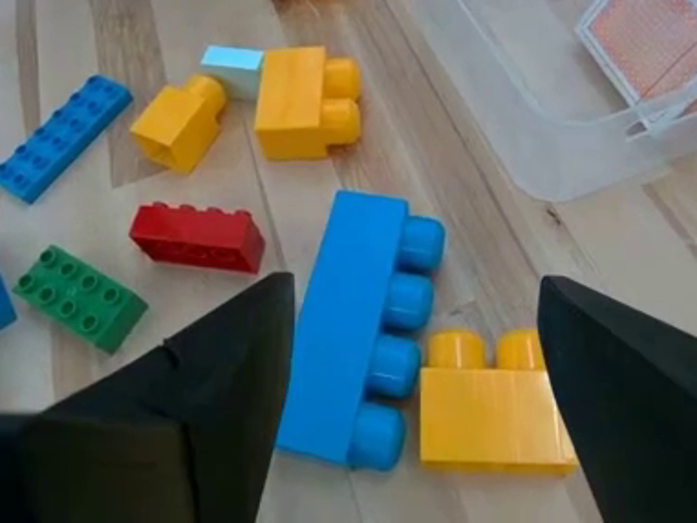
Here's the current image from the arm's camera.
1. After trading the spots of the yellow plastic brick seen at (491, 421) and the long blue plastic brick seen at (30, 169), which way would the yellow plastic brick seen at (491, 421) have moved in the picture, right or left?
Left
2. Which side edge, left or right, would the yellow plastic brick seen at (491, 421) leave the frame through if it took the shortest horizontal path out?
Right
